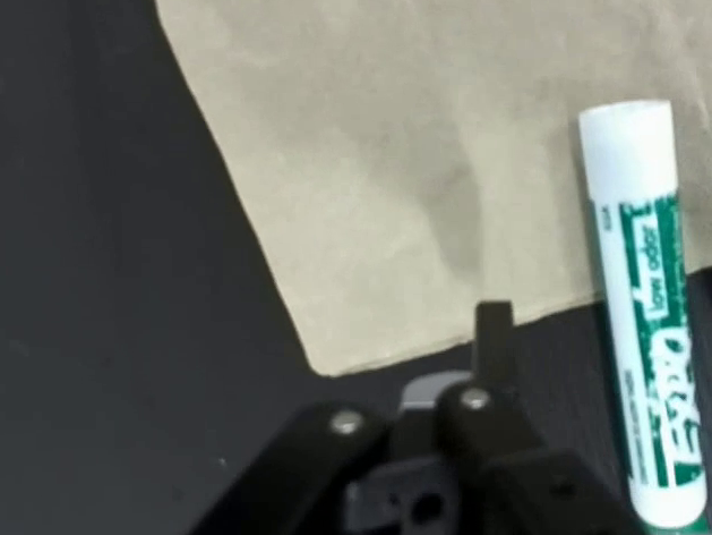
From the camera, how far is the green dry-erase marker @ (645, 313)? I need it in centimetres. 15.6 centimeters
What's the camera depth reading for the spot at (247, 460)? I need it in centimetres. 22.8 centimeters
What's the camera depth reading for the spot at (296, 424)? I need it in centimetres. 12.0 centimeters
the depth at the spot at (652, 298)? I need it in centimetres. 15.5 centimeters
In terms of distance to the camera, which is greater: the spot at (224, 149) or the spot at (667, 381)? the spot at (224, 149)
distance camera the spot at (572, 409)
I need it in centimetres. 19.0 centimeters
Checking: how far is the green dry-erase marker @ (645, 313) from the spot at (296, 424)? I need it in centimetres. 7.5 centimeters
